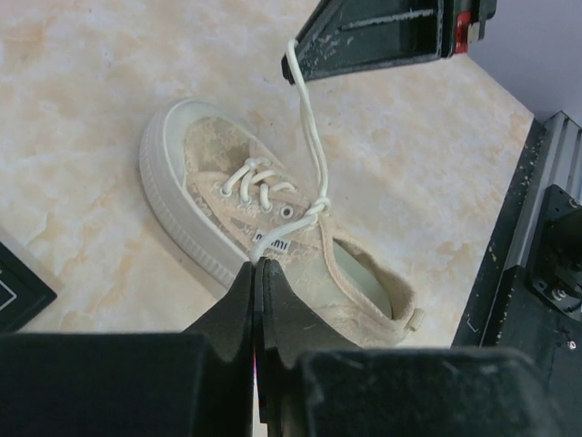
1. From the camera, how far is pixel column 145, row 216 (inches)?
11.5 in
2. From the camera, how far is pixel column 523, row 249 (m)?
0.472 m
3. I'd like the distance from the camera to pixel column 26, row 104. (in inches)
11.3 in
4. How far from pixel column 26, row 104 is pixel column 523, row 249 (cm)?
52.3 cm
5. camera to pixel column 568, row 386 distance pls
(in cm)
39.9 cm
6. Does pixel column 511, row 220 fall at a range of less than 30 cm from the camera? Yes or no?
no
